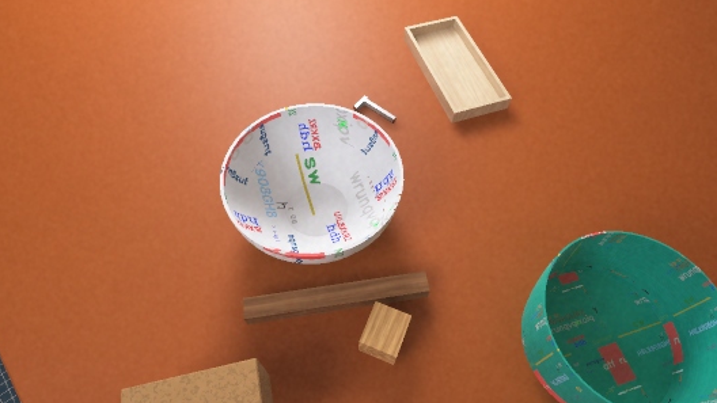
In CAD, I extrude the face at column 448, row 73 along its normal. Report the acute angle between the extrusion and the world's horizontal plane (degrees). 90°
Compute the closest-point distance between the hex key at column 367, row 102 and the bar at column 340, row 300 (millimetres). 152 millimetres
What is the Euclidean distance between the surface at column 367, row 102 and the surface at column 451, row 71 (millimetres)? 95 millimetres
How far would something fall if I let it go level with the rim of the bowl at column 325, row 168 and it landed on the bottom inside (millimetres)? 53 millimetres
